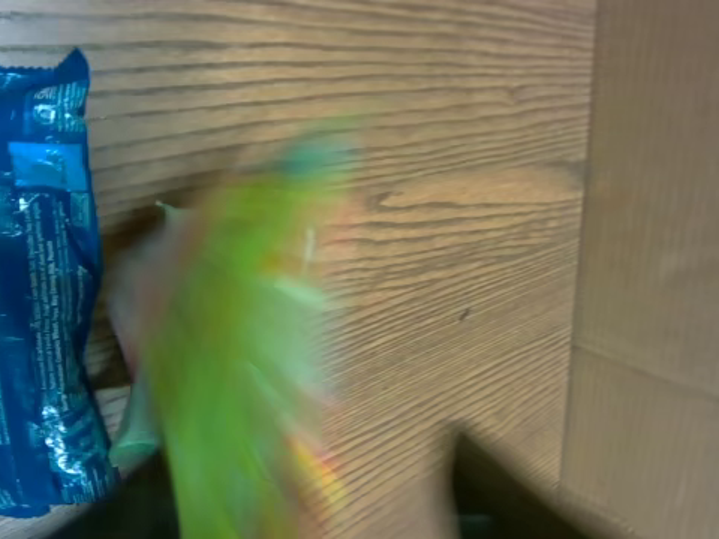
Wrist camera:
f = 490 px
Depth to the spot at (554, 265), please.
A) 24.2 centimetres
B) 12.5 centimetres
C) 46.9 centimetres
C) 46.9 centimetres
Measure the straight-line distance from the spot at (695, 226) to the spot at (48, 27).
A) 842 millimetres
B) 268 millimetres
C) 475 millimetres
C) 475 millimetres
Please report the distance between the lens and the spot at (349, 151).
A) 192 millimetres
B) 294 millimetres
B) 294 millimetres
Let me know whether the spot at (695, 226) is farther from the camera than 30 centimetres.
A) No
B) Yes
B) Yes
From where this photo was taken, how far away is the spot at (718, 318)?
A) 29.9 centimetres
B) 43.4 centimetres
B) 43.4 centimetres
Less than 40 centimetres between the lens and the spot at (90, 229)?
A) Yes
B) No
A) Yes
